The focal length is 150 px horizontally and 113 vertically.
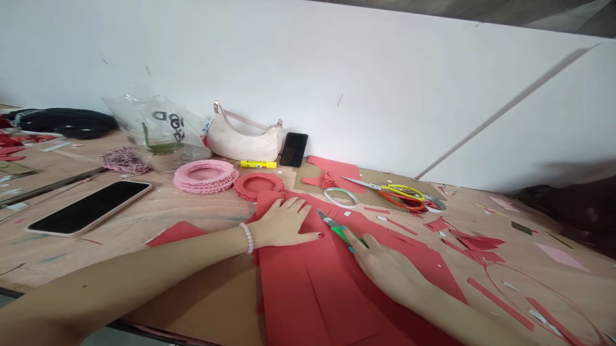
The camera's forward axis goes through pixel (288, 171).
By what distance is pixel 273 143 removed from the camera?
1.557ft

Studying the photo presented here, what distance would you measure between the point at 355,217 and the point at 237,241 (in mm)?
274

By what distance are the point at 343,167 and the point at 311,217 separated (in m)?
0.318

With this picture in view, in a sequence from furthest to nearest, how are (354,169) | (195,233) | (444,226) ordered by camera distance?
(354,169), (444,226), (195,233)

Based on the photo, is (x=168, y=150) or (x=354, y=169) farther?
(x=354, y=169)

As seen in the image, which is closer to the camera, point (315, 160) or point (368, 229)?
point (368, 229)

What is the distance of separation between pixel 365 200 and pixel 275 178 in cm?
26.5

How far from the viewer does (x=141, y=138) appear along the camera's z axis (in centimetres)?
33.7

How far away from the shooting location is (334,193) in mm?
429

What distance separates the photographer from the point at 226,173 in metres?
0.394

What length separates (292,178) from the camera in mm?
474

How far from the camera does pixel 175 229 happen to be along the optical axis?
0.271 m

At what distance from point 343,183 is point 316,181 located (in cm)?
8.7

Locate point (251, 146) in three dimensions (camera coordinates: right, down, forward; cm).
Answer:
(-11.9, -10.7, 48.4)

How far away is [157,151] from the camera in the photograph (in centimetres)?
35.1

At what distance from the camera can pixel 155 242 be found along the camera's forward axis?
0.245 metres

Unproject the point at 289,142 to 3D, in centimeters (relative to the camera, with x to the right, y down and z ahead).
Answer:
(0.1, -13.7, 53.5)

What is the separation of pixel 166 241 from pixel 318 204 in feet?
1.022

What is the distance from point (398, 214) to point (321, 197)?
0.691ft

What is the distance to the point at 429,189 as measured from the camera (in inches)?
21.68

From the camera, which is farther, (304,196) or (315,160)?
(315,160)

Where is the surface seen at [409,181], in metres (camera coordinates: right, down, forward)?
(0.457, 0.052, 0.574)

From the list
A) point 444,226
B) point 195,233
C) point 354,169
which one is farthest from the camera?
point 354,169
